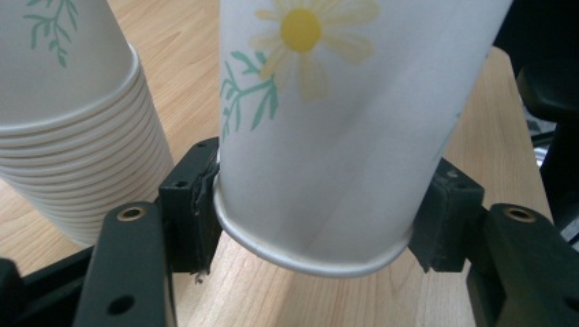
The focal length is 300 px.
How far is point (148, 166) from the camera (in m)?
0.15
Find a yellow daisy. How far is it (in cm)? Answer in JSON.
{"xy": [314, 21], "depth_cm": 4.9}
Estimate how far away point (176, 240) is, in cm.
7.9
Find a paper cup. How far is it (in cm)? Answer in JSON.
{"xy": [350, 71], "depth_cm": 5.2}
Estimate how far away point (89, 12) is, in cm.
10.1
